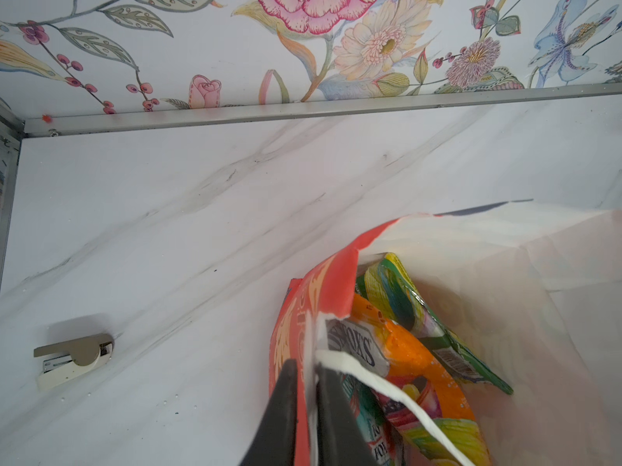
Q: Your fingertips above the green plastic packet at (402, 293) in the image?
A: No.
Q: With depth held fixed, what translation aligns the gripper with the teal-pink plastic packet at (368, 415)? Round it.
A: 5cm right; 13cm down.
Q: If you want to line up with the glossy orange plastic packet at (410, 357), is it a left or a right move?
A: Right.
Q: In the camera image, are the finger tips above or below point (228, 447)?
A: Above.
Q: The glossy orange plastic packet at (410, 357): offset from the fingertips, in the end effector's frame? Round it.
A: 7cm right; 6cm down; 5cm forward.
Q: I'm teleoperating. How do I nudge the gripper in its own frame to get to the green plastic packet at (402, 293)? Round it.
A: 7cm right; 4cm down; 9cm forward.
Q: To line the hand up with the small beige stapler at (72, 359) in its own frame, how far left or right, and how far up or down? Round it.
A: 24cm left; 14cm down.
